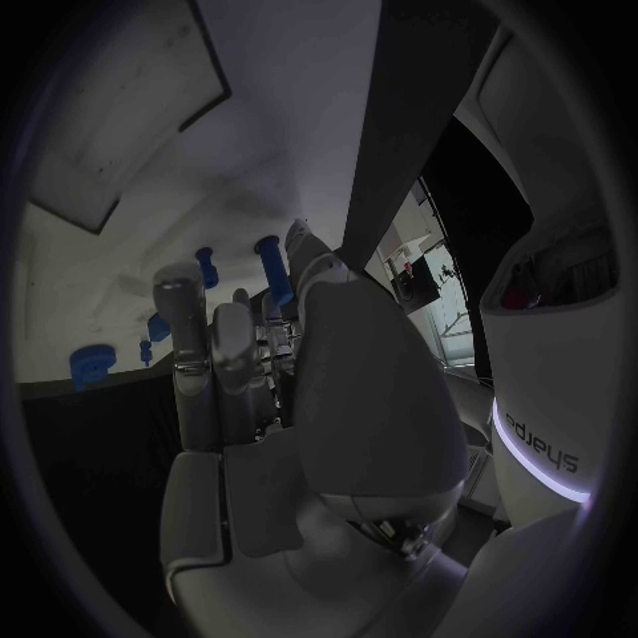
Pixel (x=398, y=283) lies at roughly 60.0 inches from the camera.
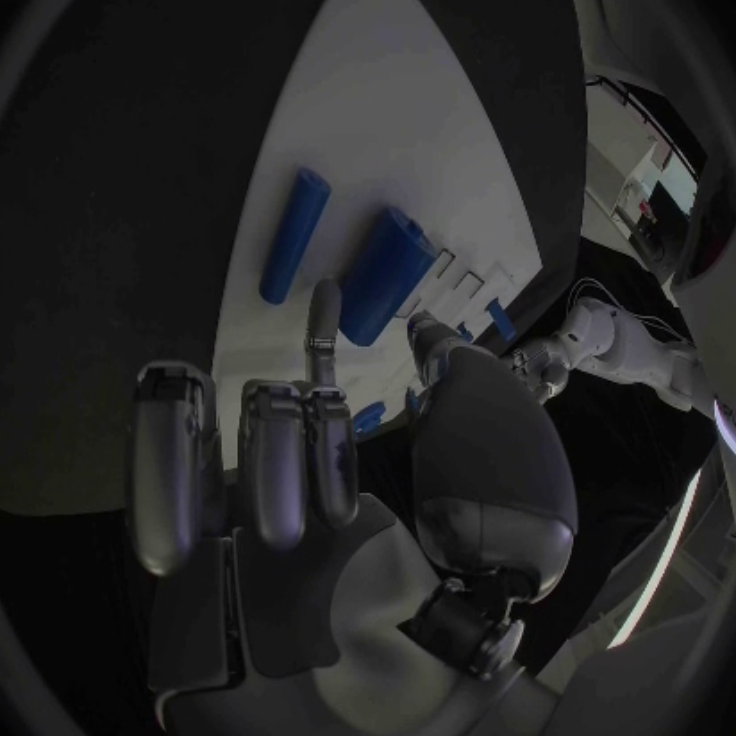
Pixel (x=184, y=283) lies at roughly 3.5 inches from the camera.
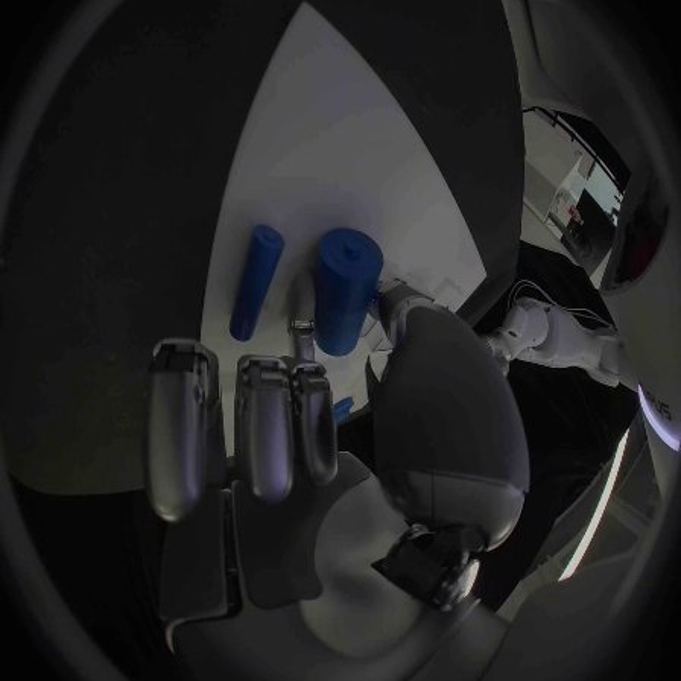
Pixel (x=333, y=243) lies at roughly 3.8 inches from the camera.
